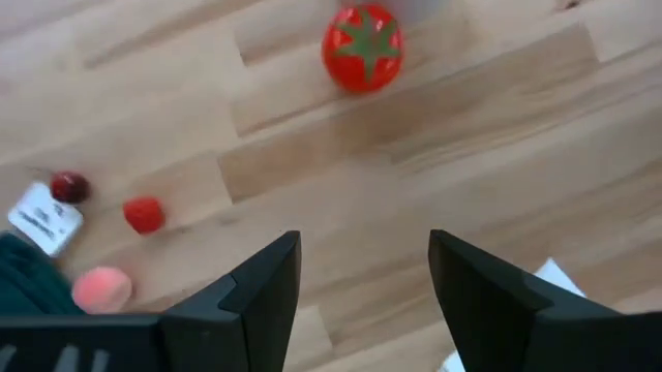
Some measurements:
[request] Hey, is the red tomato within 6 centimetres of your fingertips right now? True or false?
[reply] false
